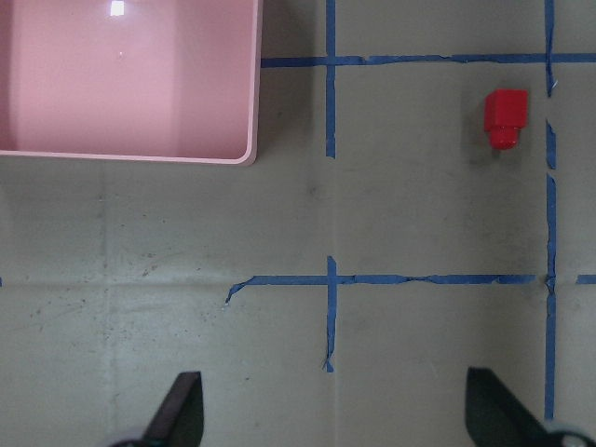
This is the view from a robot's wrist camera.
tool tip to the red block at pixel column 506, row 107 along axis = 29 cm
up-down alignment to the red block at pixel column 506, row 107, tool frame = up: 14 cm
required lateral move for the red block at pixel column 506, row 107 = right
